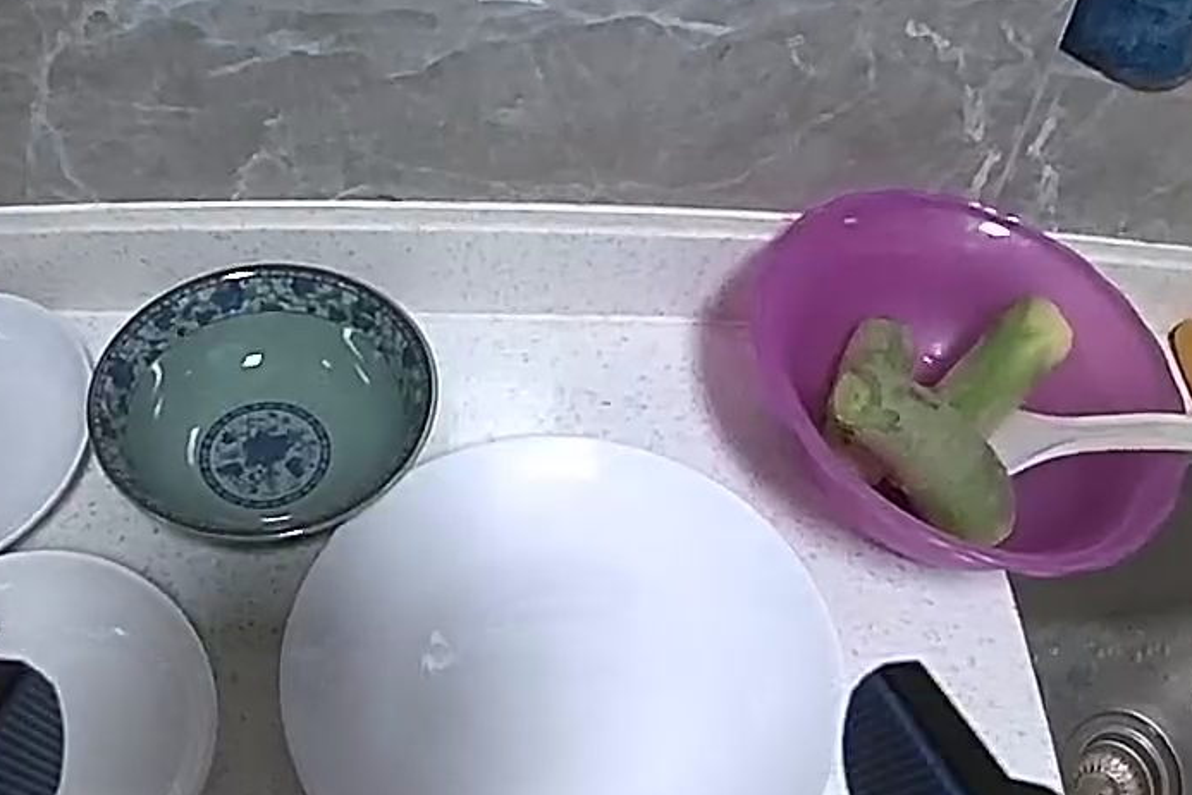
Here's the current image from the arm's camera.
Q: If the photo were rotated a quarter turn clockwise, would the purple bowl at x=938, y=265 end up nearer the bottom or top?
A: bottom
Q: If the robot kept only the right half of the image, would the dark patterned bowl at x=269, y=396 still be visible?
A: no
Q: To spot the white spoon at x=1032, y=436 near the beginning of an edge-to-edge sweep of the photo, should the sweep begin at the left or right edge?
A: right
